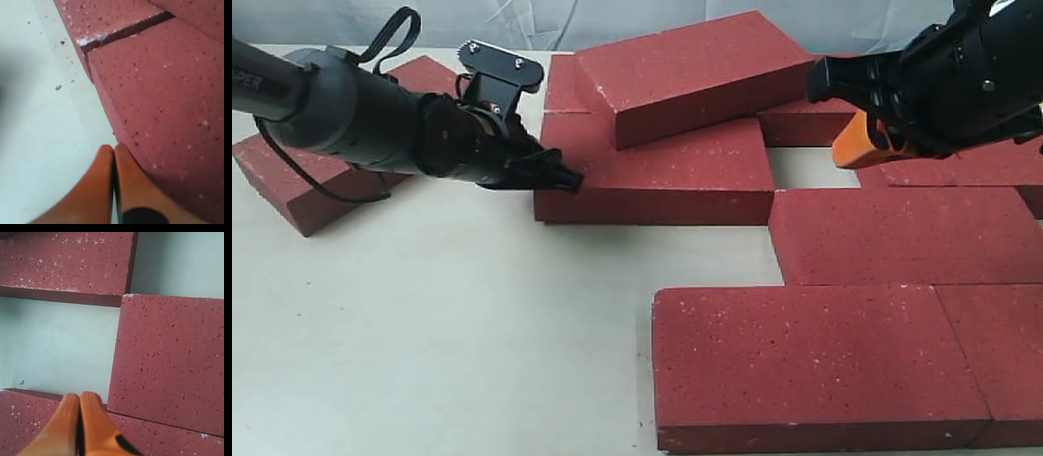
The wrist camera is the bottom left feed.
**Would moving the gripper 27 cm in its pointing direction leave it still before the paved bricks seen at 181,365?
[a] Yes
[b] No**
b

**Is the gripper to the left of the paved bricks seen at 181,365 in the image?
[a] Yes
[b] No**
a

